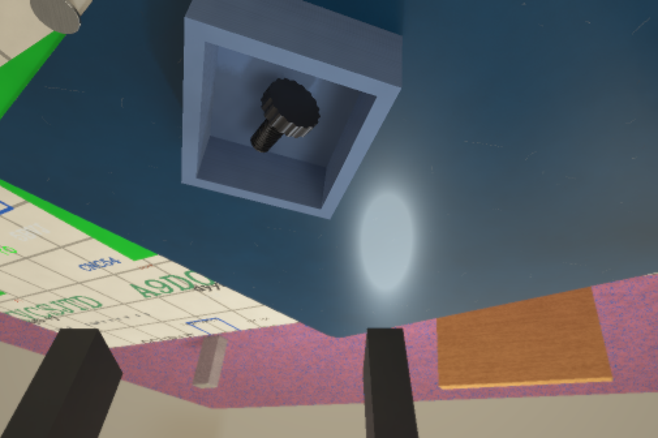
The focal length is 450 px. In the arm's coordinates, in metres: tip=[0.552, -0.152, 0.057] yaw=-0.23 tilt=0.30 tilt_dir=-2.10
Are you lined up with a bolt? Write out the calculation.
Bolt: pixel (284, 114)
Spot straight below the gripper: (301, 52)
Gap right in the picture ≈ -0.006 m
Gap up in the picture ≈ -0.016 m
Picture right, in the arm's axes = (cos(yaw), sin(yaw)) = (cos(-0.23), sin(-0.23)) = (0.974, -0.228)
Picture up, in the arm's axes = (-sin(yaw), cos(yaw)) = (0.228, 0.974)
Move = gap right × picture right + gap up × picture up = -0.006 × (0.974, -0.228) + (-0.016) × (0.228, 0.974) = (-0.009, -0.014) m
Target = tip + move = (0.552, -0.152) + (-0.009, -0.014) = (0.543, -0.166) m
Length of the move = √((-0.009)² + (-0.014)²) = 0.017 m
Lined up (within 0.02 m)? 0.017 < 0.02, so yes
